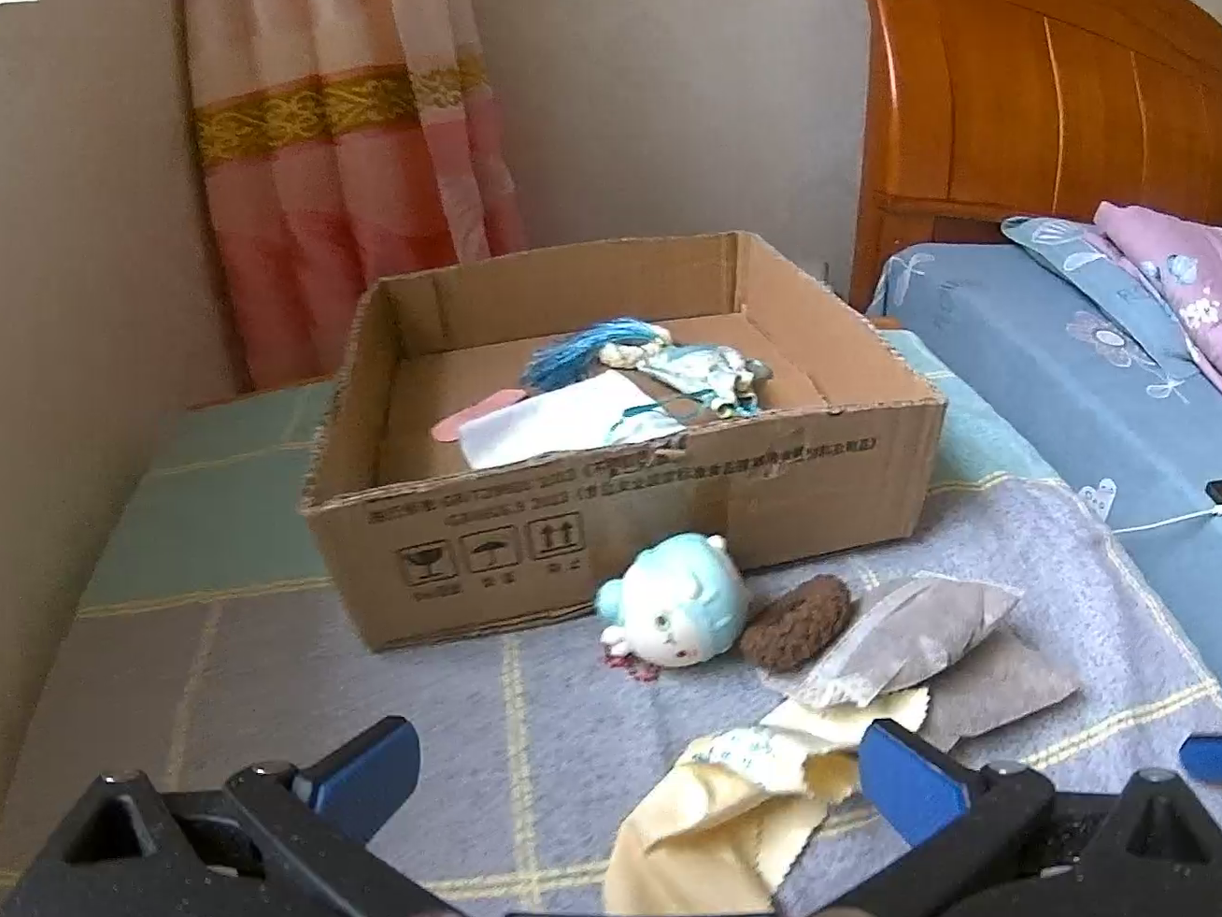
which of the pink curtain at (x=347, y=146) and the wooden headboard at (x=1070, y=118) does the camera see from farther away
The wooden headboard.
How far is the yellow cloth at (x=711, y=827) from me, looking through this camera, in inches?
Approx. 7.8in.
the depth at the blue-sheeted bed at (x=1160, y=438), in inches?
Approx. 22.9in.
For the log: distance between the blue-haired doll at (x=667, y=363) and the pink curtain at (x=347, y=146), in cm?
Approx. 45.4cm.
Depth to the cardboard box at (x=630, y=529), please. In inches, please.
Approx. 10.2in.
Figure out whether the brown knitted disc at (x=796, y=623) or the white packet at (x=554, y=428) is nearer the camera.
The brown knitted disc.
